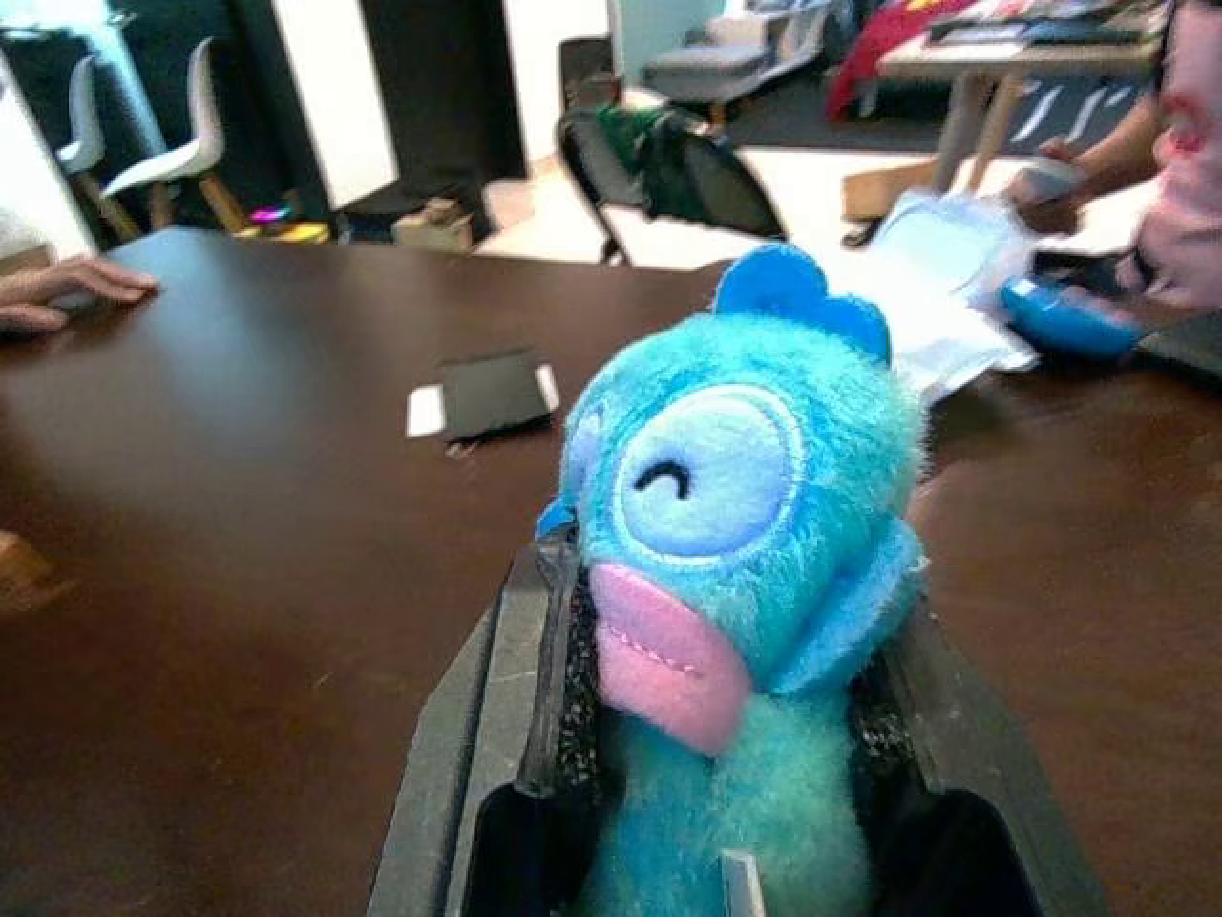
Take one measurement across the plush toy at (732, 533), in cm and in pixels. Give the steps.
Actual size ≈ 6.6 cm
Opposite edges: (732, 268), (732, 849)
Size in pixels = 849 - 268 = 581 px
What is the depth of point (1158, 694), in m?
0.250
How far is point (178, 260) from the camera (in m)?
0.883
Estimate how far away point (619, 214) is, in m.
1.202
